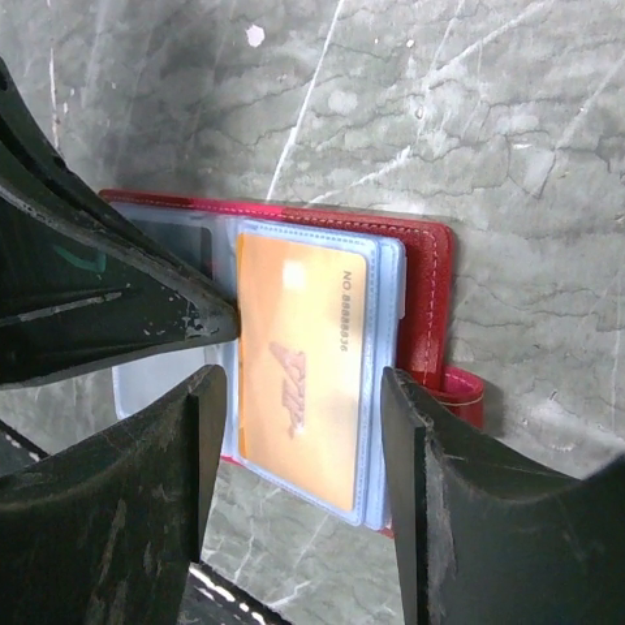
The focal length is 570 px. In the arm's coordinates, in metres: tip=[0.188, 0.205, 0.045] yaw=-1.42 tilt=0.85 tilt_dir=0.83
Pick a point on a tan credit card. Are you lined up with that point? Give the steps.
Tan credit card: at (300, 280)
Spot straight below the gripper: (356, 354)
Offset right in the image ≈ -0.021 m
Offset up in the image ≈ 0.019 m
Image right, in the arm's axes = (cos(yaw), sin(yaw)) = (cos(-1.42), sin(-1.42)) = (0.150, -0.989)
Image up, in the arm's axes = (-sin(yaw), cos(yaw)) = (0.989, 0.150)
Move = offset right × image right + offset up × image up = -0.021 × (0.150, -0.989) + 0.019 × (0.989, 0.150) = (0.016, 0.024) m
New position = tip + move = (0.188, 0.205) + (0.016, 0.024) = (0.204, 0.229) m
Length of the move = √(0.016² + 0.024²) = 0.029 m
Lined up (within 0.02 m)? 0.029 ≥ 0.02, so no
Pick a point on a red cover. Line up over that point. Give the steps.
Red cover: at (426, 237)
Spot straight below the gripper: (356, 354)
Offset right in the image ≈ 0.017 m
Offset up in the image ≈ 0.035 m
Image right, in the arm's axes = (cos(yaw), sin(yaw)) = (cos(-1.42), sin(-1.42)) = (0.150, -0.989)
Image up, in the arm's axes = (-sin(yaw), cos(yaw)) = (0.989, 0.150)
Move = offset right × image right + offset up × image up = 0.017 × (0.150, -0.989) + 0.035 × (0.989, 0.150) = (0.037, -0.012) m
New position = tip + move = (0.188, 0.205) + (0.037, -0.012) = (0.225, 0.193) m
Length of the move = √(0.037² + (-0.012)²) = 0.039 m
Lined up to begin with (within 0.02 m)? 0.039 ≥ 0.02, so no
